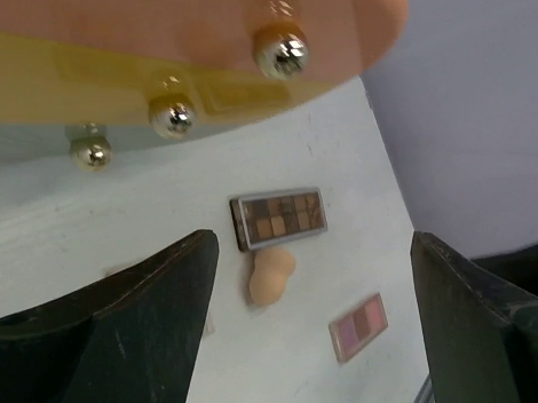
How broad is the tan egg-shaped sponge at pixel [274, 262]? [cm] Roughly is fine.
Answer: 3 cm
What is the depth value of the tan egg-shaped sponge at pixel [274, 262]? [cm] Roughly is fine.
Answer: 41 cm
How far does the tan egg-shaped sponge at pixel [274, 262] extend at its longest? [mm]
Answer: 52 mm
